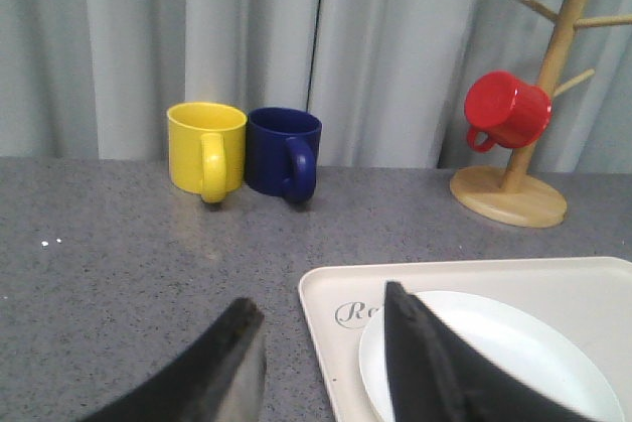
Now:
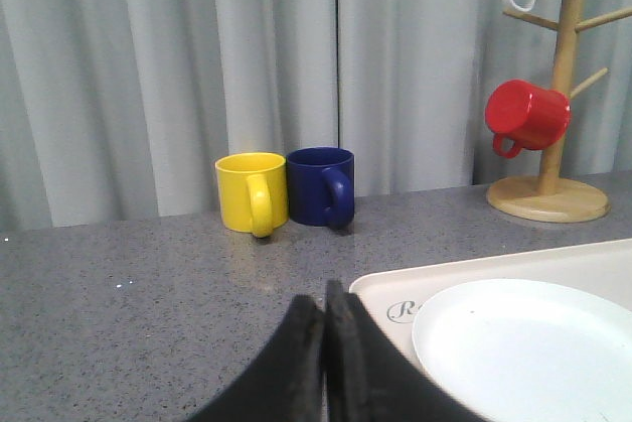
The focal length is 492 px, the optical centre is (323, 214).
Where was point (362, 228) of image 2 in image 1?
[320, 205]
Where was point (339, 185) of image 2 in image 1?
[302, 159]
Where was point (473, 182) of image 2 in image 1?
[438, 165]
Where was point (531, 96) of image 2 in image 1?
[516, 92]
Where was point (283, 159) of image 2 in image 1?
[244, 118]
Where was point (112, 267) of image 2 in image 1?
[38, 218]
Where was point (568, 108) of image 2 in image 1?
[549, 108]
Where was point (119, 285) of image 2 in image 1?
[45, 242]
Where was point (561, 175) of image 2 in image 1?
[526, 173]
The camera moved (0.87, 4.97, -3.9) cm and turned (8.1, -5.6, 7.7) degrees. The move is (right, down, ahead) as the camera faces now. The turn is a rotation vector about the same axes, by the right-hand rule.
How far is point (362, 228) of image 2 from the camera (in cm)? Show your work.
Match in image 1: (320, 205)
Lens distortion: small
Corrected for the turn = (320, 205) rotated by (-8.1, 5.6, -7.7) degrees = (372, 272)
Shift in y = 272 - 228 = 44 px
Pixels from centre = 272 - 214 = 58 px
Depth = (focal length * move down - pixels from centre * move ahead) / shift = (492 * 4.97 - 58 * (-3.9)) / 44 = (2445.24 - (-226.2)) / 44 = 2671.44 / 44 = 60.7 cm
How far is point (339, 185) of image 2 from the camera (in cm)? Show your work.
Match in image 1: (302, 159)
Lens distortion: small
Corrected for the turn = (302, 159) rotated by (-8.1, 5.6, -7.7) degrees = (348, 229)
Shift in y = 229 - 185 = 44 px
Pixels from centre = 229 - 214 = 15 px
Depth = (focal length * move down - pixels from centre * move ahead) / shift = (492 * 4.97 - 15 * (-3.9)) / 44 = (2445.24 - (-58.5)) / 44 = 2503.74 / 44 = 56.9 cm
